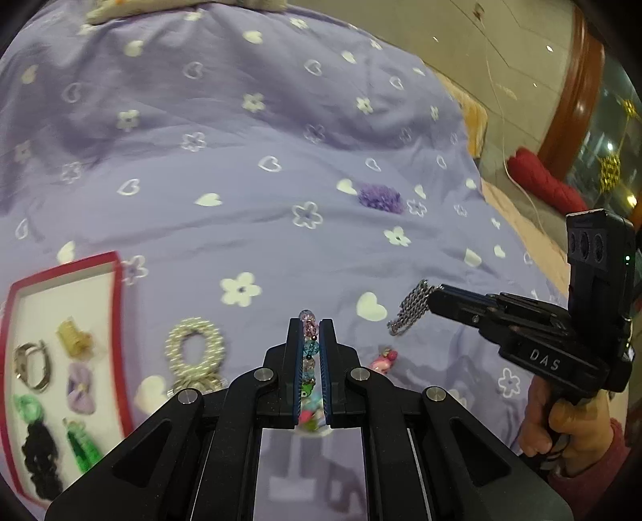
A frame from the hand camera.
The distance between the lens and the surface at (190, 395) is 7 cm.
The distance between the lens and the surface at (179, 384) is 18 cm.
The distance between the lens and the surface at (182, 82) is 32 cm.
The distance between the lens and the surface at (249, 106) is 41 cm.
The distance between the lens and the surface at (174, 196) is 32 cm.
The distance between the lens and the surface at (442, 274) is 34 cm.
